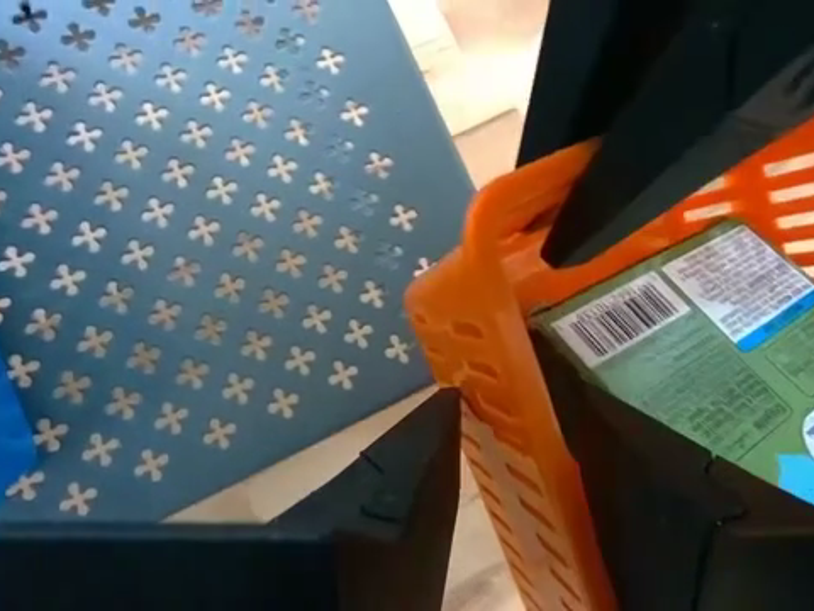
On the wrist cam picture, the green printed card box at pixel <738, 382> is away from where the fingers aim, vertically, by 0.2 inches up.
In the left-right direction, the green printed card box at pixel <738, 382> is displaced from the claw by 1.7 inches right.
